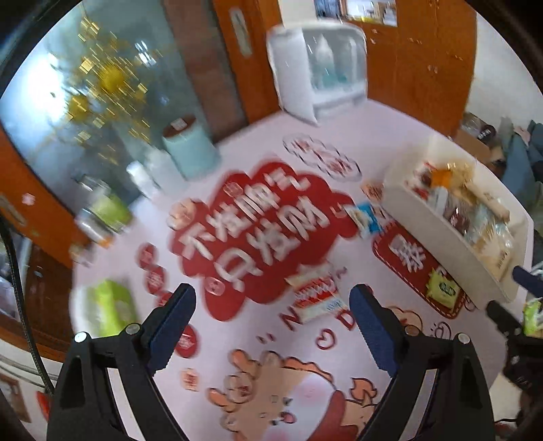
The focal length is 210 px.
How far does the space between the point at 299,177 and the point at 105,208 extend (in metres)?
0.447

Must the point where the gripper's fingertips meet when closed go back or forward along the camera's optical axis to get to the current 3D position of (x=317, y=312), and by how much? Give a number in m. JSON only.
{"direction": "forward", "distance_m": 0.135}

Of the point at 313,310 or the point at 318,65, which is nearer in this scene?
the point at 313,310

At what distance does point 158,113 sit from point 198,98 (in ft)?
0.390

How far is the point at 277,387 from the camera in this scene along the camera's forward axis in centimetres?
22.7

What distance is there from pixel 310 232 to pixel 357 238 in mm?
82

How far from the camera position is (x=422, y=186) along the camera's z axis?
0.344 m

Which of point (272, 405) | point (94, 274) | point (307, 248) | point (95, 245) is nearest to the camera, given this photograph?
point (272, 405)

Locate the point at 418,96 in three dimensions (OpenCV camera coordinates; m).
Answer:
(1.290, -1.158, 1.186)

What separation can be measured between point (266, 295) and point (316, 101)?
18.25 inches

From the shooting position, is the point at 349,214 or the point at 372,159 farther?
the point at 372,159

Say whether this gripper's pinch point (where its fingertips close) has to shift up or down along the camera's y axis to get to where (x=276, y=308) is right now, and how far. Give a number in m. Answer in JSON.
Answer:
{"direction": "down", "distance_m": 0.081}

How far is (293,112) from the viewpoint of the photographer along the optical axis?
0.542m

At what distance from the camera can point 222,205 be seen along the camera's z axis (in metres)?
0.422

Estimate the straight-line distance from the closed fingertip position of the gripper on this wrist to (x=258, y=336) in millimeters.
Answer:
186

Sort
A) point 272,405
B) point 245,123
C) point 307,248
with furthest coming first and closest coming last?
point 245,123, point 307,248, point 272,405

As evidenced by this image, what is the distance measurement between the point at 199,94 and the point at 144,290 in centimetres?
51.1

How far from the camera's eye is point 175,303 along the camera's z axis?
0.291 feet

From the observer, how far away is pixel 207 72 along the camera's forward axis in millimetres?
426

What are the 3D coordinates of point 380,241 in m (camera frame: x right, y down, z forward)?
(0.187, 0.019, 0.317)

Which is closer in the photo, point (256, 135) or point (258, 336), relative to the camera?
point (258, 336)

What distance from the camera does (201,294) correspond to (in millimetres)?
324

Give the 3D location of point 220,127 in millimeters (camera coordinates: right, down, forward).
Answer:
(-153, -316, 574)

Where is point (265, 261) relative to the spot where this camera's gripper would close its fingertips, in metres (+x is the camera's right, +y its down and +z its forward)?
(-0.008, 0.016, 0.207)

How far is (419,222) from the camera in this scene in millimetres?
271

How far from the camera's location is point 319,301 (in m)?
0.272

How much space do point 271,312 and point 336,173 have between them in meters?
0.304
